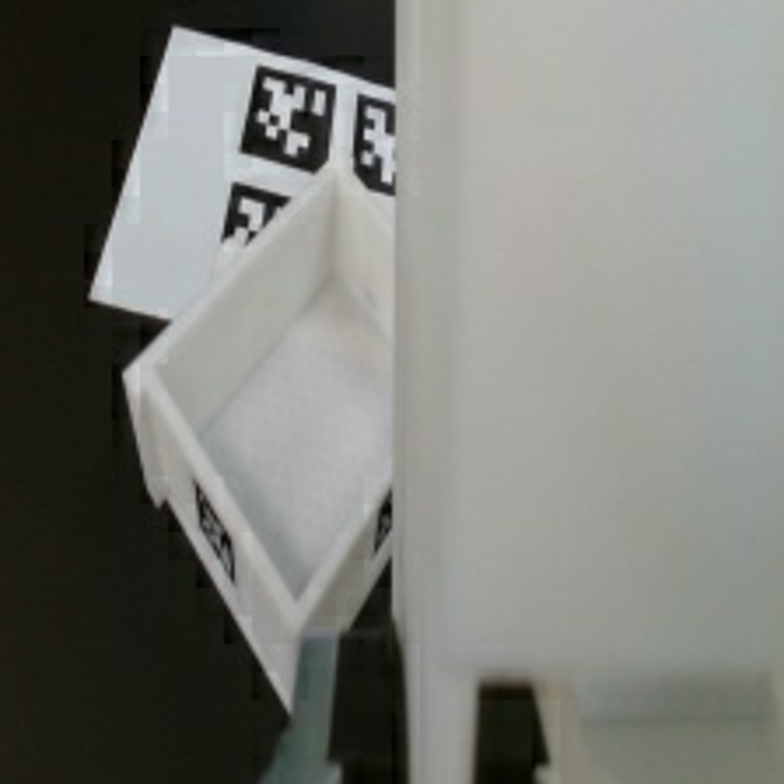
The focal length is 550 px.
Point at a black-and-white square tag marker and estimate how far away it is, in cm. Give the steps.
Position in the image: (288, 117)
Endpoints: (251, 110), (329, 129)
Apparent span = √((329 - 251)² + (129 - 110)²) = 80 px
Physical span ≈ 4.5 cm
Depth = focal length · physical span / apparent span = 550 · 4.5 / 80 = 30.9 cm
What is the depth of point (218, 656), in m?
0.207
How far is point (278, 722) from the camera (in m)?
0.202
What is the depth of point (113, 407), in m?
0.238
